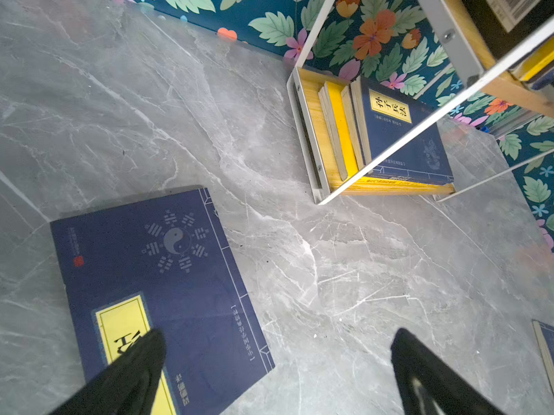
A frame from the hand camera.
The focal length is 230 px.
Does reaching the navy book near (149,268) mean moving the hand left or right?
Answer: left
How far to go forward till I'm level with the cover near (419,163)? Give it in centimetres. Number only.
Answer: 27
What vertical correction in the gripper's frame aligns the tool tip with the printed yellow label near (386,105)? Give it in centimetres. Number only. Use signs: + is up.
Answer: +6
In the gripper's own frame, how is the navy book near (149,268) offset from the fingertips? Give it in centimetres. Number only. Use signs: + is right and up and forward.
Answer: -11, -5, +10
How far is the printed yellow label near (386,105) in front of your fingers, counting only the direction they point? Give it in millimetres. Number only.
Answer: 299
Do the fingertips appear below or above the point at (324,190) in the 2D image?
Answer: below
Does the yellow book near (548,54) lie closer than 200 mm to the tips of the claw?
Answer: nope
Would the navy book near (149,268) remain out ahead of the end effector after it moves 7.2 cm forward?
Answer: yep
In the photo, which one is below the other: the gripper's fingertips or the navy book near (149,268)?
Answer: the gripper's fingertips
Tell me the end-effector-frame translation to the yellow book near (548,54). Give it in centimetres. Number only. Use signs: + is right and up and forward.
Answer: +19, +11, +12
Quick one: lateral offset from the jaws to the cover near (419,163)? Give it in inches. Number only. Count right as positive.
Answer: +8
